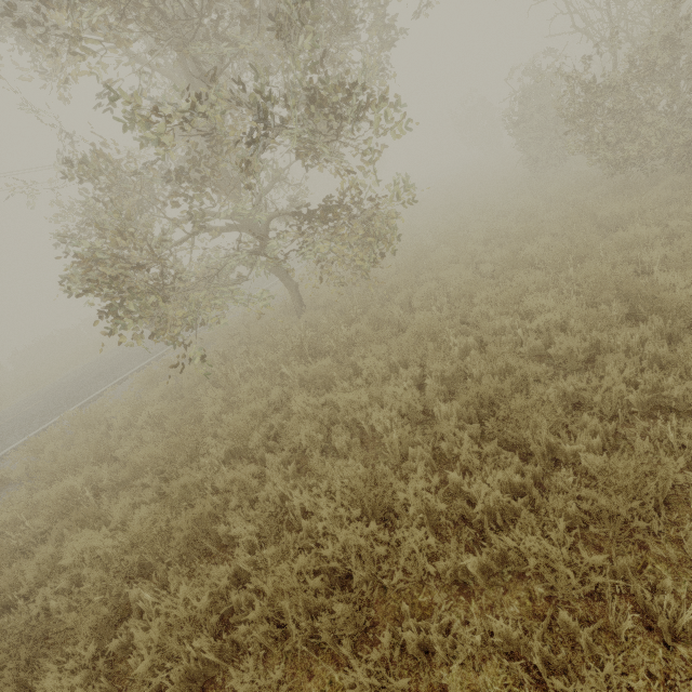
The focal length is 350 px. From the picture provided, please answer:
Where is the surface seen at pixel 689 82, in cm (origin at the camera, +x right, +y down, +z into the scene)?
(804, -616, 810)

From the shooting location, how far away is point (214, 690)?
3070 millimetres

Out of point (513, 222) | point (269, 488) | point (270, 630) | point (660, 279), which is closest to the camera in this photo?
point (270, 630)

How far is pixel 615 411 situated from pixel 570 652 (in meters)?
2.58

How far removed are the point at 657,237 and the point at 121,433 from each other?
12.2 meters

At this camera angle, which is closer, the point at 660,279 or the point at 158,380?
the point at 660,279

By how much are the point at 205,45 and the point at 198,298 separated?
4339 millimetres

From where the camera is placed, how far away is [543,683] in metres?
2.37

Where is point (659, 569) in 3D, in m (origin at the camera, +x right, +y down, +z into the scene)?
(2.41, 1.72, 2.66)

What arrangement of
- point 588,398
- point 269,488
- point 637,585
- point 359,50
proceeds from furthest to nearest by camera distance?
1. point 359,50
2. point 269,488
3. point 588,398
4. point 637,585

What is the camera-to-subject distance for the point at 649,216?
7.23 meters

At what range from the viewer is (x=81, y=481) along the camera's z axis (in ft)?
20.8

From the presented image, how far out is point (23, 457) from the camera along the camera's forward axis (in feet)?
31.1

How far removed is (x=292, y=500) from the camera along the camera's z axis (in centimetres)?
434

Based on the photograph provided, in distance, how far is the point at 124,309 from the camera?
598cm

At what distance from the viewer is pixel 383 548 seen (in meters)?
3.10

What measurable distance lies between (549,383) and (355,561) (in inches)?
126

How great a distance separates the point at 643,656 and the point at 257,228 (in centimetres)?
1038

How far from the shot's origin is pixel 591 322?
4973 mm

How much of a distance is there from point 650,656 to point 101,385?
14893 millimetres

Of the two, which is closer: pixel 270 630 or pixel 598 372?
pixel 270 630

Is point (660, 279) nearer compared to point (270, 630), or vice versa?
point (270, 630)
